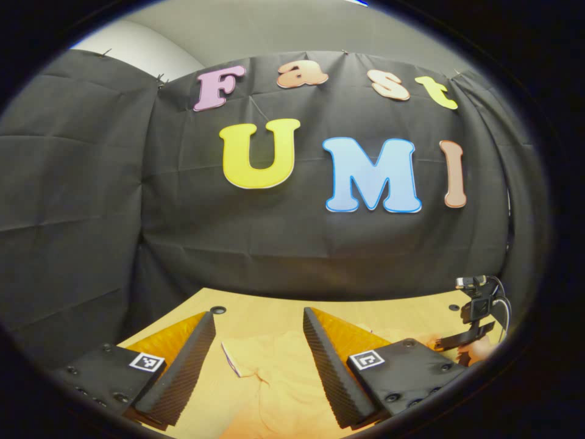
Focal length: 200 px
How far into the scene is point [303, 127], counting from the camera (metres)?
0.697m or so.
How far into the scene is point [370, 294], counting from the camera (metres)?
0.668m or so.
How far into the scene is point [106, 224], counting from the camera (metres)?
0.572m or so.
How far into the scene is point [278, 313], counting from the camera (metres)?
0.587m or so.
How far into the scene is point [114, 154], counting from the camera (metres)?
0.591m or so.
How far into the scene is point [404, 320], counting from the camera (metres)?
0.486m or so.
